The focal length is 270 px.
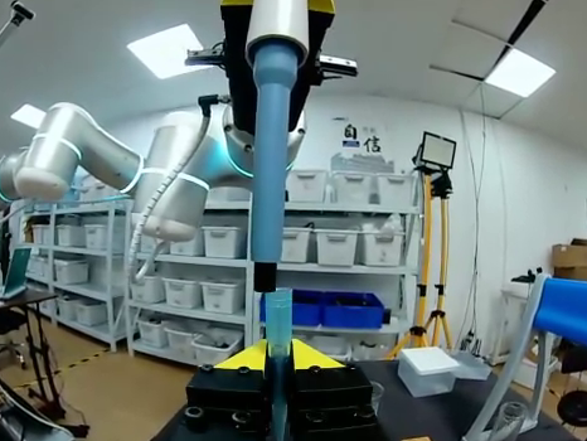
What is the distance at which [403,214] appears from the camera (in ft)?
6.815

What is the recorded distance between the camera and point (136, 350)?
1.966m

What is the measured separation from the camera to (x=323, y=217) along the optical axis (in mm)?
2215

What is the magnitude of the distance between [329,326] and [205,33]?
2380 mm

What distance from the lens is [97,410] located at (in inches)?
38.15

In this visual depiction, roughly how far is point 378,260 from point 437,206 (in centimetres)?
100.8

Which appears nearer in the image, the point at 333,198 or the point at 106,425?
the point at 106,425

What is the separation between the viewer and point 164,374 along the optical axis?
1646mm

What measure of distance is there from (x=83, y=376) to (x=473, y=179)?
3.889 meters

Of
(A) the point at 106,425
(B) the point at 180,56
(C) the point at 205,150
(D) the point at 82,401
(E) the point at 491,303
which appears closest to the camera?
(C) the point at 205,150

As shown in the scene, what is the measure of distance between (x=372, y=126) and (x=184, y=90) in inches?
77.35

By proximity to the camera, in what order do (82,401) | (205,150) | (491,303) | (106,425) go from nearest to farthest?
(205,150) → (106,425) → (82,401) → (491,303)

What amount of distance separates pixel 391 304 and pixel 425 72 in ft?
7.007

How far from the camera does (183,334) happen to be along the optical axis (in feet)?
5.895

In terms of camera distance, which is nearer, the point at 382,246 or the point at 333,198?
the point at 382,246

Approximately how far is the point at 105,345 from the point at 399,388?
2664mm

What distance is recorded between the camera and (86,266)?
7.830 ft

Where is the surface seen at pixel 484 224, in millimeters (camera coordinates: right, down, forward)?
(1923, -5, 2175)

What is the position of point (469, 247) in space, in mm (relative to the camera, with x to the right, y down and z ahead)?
(1697, 219, 2149)

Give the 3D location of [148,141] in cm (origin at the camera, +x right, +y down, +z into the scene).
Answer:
(-168.0, -96.1, 268.8)

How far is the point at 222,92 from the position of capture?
253.1 centimetres

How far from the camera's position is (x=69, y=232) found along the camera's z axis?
6.983ft

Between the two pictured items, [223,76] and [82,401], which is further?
[223,76]
